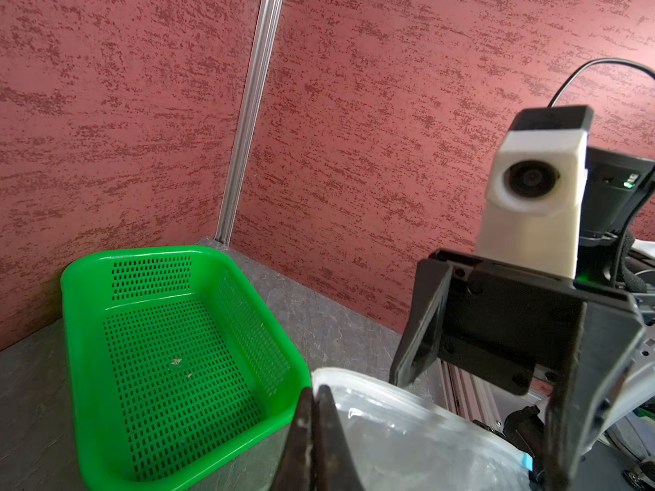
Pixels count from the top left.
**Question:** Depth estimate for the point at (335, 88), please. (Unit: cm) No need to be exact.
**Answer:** 65

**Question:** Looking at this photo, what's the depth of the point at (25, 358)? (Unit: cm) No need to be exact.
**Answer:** 37

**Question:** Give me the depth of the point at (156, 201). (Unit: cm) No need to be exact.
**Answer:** 54

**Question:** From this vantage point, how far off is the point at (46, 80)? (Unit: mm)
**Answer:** 298

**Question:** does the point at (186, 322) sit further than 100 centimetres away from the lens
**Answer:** no

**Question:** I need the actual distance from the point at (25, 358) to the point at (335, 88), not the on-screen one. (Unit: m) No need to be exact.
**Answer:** 0.72

